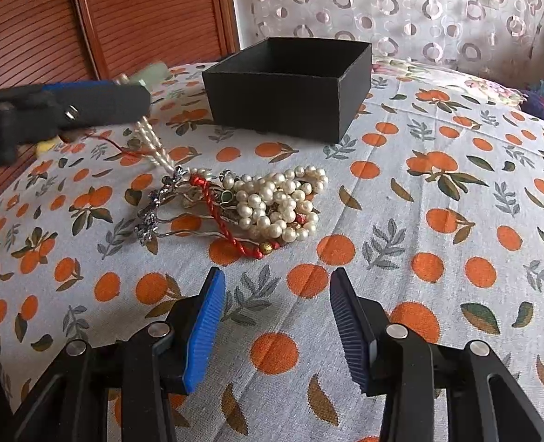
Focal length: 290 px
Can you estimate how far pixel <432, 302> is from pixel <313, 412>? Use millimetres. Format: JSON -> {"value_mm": 78}
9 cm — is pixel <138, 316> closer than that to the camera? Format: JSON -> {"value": false}
